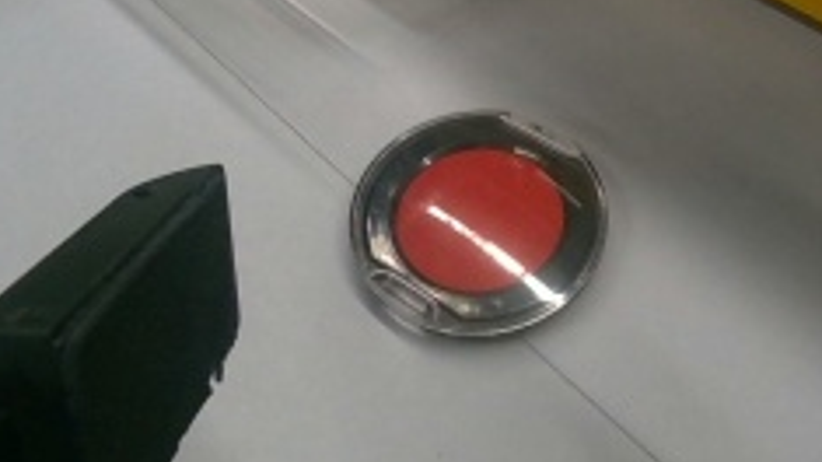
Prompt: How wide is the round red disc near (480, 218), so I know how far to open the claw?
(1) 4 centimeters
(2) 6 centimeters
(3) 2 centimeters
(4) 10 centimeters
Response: 1

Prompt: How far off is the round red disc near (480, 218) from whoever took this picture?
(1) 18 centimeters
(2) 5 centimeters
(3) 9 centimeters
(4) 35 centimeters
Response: 1

